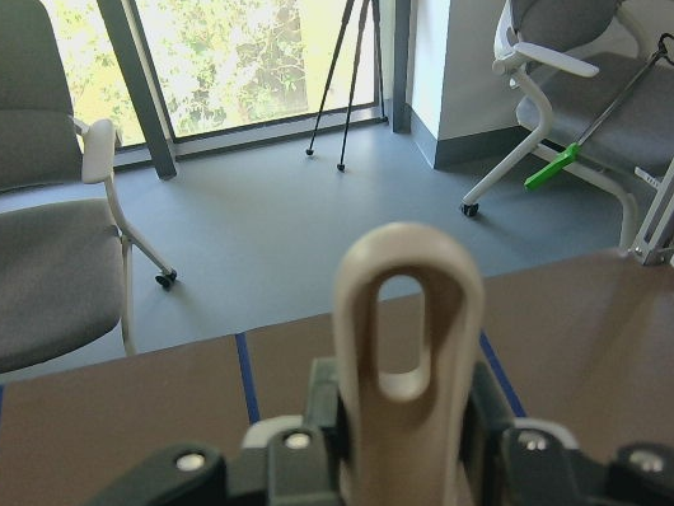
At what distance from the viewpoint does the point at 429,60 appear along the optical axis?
5.931ft

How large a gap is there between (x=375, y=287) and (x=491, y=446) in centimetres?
3.9

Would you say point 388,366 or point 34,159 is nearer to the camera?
point 388,366

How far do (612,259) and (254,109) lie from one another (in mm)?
1711

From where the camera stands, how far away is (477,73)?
175.1 centimetres

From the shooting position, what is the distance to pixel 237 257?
5.610 feet

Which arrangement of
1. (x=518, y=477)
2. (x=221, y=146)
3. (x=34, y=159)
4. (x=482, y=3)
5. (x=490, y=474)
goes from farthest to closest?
(x=221, y=146) → (x=482, y=3) → (x=34, y=159) → (x=490, y=474) → (x=518, y=477)

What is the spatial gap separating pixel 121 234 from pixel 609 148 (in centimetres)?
106.2

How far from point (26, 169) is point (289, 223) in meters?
0.777

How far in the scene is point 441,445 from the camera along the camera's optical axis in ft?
0.464

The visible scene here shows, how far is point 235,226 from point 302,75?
25.59 inches

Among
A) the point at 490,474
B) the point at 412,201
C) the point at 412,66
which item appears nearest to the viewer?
the point at 490,474

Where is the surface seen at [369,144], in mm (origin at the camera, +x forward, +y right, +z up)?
(2114, 117, 390)

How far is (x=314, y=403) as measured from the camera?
12.8cm

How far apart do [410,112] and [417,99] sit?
0.134 metres

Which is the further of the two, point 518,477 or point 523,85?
point 523,85

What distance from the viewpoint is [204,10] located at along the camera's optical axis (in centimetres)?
186.8

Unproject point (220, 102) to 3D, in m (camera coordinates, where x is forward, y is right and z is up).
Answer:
(2.114, -0.413, 0.536)

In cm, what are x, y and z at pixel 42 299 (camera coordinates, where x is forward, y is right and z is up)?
(105.2, -51.9, -8.2)

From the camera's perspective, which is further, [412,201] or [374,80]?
[374,80]

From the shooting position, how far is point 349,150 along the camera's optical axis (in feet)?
6.845

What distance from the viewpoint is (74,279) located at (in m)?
1.082

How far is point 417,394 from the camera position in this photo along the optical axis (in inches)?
5.57
